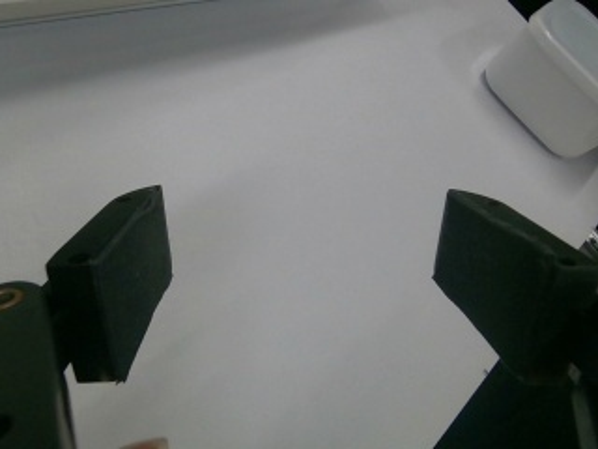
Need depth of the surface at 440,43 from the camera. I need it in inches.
15.2 in, roughly.
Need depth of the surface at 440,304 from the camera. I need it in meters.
Somewhere near 0.247 m.
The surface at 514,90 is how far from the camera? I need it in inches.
14.4 in or so.
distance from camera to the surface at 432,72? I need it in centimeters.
It's roughly 35.9 cm from the lens.
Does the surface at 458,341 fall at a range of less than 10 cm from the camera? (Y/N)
N
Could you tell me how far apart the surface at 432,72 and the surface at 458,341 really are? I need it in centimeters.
About 23.4 cm, straight-line.
